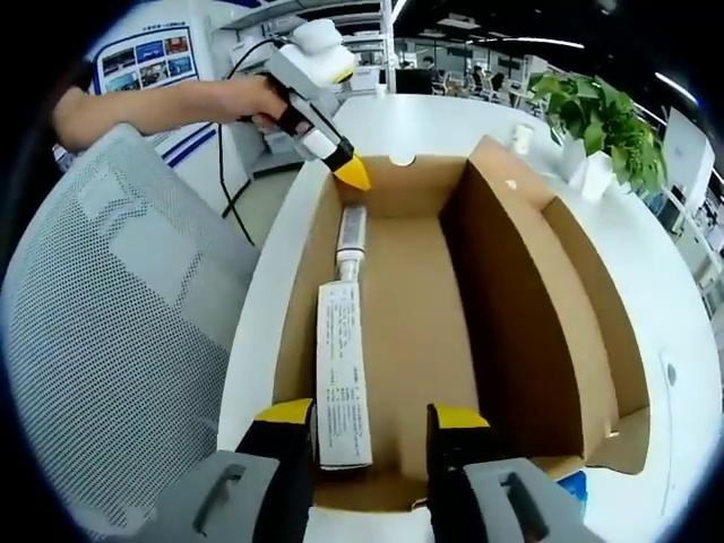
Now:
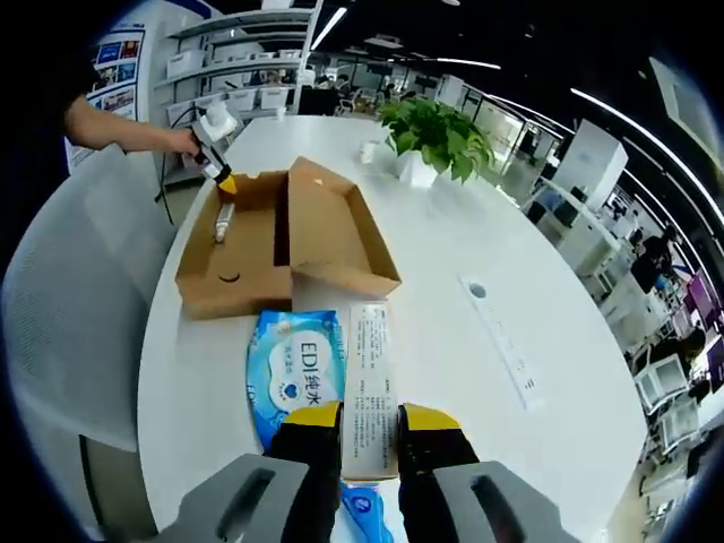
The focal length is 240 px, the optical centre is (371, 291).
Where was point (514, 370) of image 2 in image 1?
out of view
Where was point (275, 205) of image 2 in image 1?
[439, 212]
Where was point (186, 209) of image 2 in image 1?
[278, 198]
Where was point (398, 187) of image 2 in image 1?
[571, 194]
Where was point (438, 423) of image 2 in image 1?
on the gripper
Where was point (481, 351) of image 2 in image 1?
out of view
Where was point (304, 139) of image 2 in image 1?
[427, 117]
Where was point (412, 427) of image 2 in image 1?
on the gripper
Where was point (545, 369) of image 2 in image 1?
out of view
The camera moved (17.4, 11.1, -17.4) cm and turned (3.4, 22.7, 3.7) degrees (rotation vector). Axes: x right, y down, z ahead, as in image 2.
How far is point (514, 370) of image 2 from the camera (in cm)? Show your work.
Match in image 1: out of view, so can't triangulate
Depth ≈ 34.2 cm
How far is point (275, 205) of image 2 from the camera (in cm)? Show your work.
Match in image 1: (439, 212)
Lens distortion: too large to triangulate
Depth ≈ 47.2 cm
